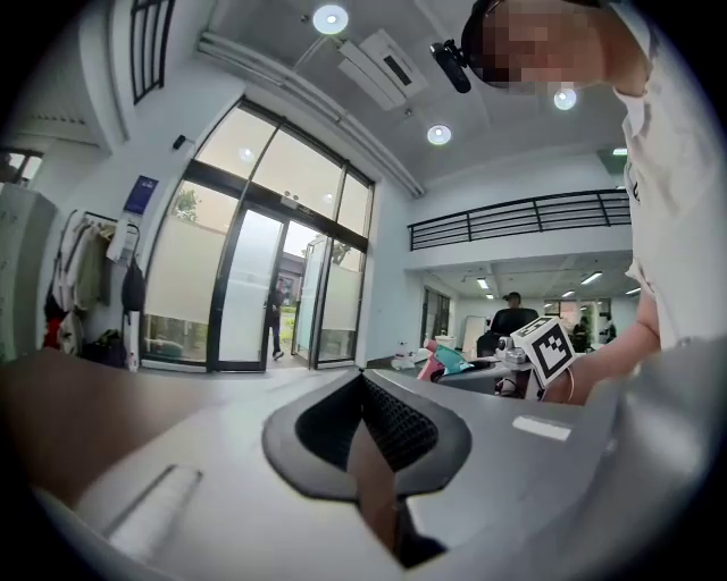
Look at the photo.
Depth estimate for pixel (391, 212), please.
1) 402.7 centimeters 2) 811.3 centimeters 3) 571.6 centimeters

1) 402.7 centimeters

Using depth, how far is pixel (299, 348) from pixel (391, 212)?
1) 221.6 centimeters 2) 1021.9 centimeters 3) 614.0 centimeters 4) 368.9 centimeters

4) 368.9 centimeters

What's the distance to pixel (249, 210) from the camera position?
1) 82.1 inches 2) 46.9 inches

1) 82.1 inches

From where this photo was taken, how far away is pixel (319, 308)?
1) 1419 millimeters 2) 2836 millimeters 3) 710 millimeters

2) 2836 millimeters

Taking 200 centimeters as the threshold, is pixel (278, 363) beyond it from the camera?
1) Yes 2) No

1) Yes

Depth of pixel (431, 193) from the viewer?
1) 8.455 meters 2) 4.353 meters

2) 4.353 meters

